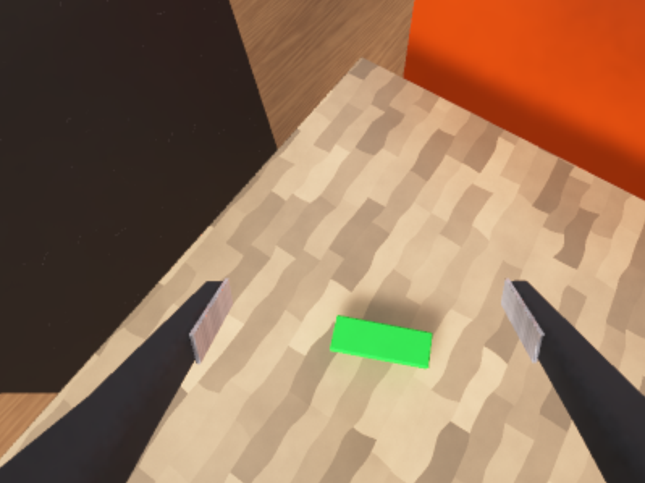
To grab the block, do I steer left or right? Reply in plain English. Right, no doubt.
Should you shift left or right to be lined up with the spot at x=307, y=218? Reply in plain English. Left, I think.
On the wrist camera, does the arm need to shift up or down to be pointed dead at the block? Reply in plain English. Move the hand down.
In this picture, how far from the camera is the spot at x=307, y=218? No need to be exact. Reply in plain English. 45 cm from the camera.
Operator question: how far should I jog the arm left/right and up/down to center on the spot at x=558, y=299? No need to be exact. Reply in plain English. 21 cm right and 17 cm down in the gripper frame.
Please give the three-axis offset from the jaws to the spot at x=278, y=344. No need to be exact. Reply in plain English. It's 9 cm left, 19 cm down and 19 cm forward.
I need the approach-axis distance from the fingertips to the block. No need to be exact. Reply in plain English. Roughly 18 cm ahead of the tips.
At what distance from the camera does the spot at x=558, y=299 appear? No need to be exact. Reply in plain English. About 42 cm from the camera.
